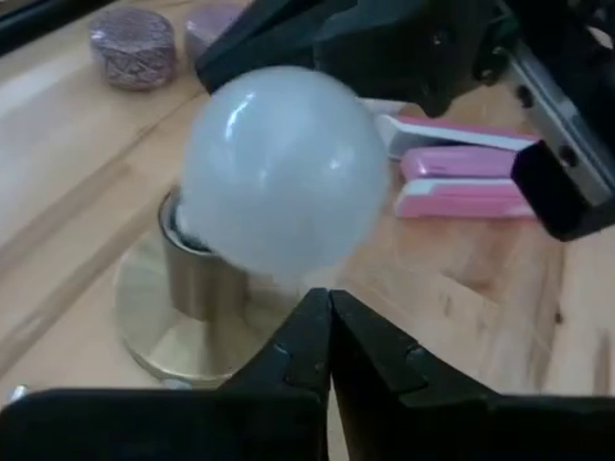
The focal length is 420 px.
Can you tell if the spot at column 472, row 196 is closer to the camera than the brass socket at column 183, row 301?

no

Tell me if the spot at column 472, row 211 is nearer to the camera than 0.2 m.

no

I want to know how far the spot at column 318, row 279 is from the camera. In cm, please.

24.9

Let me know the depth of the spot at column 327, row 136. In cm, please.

10.5

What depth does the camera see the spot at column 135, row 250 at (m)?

0.233

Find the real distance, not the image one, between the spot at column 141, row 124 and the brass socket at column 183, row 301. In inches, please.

6.3

